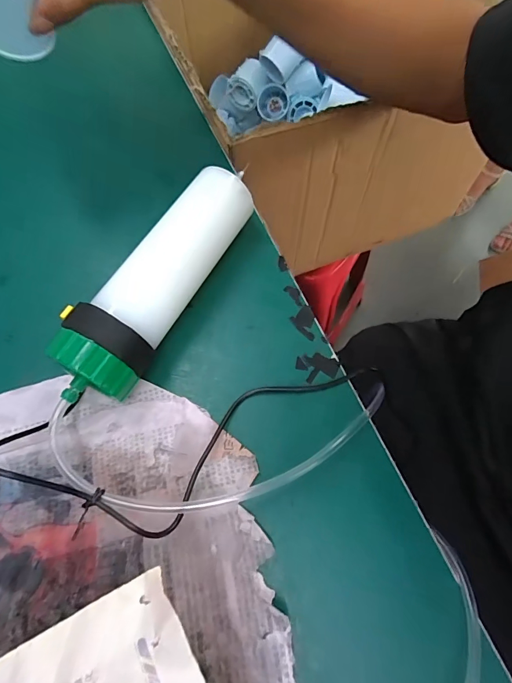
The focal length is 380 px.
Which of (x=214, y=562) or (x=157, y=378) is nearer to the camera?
(x=214, y=562)

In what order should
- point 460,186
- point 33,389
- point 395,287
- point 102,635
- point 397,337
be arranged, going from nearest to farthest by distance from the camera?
point 102,635, point 33,389, point 397,337, point 460,186, point 395,287

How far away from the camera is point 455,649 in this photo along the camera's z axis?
22.0cm

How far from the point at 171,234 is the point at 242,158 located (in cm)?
14.8

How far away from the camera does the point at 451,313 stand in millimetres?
1236

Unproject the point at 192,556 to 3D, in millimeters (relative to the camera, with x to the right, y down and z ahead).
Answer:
(-39, 131, 232)

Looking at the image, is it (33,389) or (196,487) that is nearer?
(196,487)

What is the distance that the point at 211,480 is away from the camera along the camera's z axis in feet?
0.822

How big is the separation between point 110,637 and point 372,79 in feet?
1.354

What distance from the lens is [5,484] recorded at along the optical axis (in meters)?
0.252

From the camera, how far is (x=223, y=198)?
0.302 metres

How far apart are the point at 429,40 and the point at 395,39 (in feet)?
0.090

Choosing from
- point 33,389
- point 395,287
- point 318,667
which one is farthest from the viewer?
point 395,287

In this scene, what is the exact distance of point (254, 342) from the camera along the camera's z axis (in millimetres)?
297

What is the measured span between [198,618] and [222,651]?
0.068 feet

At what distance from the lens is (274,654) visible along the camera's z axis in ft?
0.678

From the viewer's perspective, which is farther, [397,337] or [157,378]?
[397,337]

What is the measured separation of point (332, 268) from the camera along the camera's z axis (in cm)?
67.6

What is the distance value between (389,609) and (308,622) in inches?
1.93

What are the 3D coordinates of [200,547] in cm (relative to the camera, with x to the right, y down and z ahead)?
(-3.4, 12.7, 23.4)

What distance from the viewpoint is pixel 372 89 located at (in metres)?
0.332

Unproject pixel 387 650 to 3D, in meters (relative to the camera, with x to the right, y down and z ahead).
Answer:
(0.075, 0.177, 0.218)

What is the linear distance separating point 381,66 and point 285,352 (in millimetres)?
251
